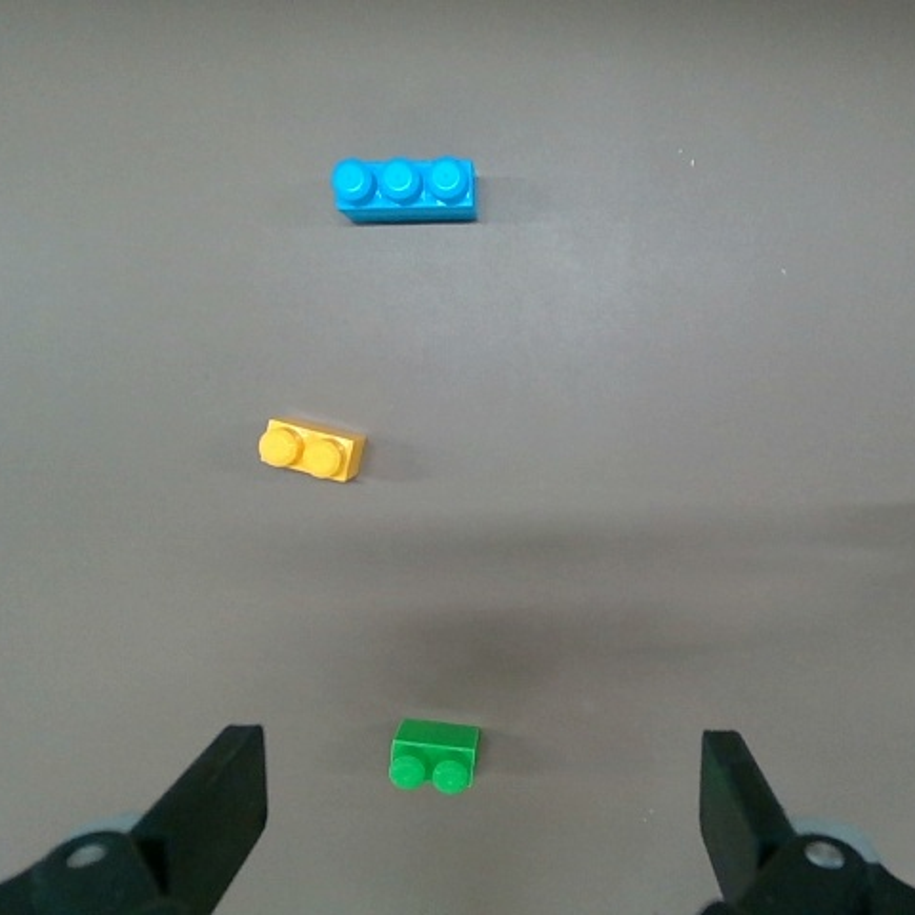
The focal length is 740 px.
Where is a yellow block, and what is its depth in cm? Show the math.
Pixel: (313, 448)
Edges: (261, 439), (361, 461)
Size in pixels = sqrt((361 - 261)^2 + (461 - 439)^2) = 102 px
Physical size: about 7.0 cm
Distance = focal length * physical size / size in pixels = 740 * 7.0 / 102 = 50.8 cm
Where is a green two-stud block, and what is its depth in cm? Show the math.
Pixel: (437, 753)
Edges: (392, 751), (477, 762)
Size in pixels = sqrt((477 - 392)^2 + (762 - 751)^2) = 86 px
Physical size: about 6.4 cm
Distance = focal length * physical size / size in pixels = 740 * 6.4 / 86 = 55.1 cm
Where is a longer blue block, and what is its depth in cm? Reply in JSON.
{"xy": [408, 189], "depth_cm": 49.0}
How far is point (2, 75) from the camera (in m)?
0.530
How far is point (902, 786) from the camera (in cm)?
59.2
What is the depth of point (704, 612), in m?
0.575
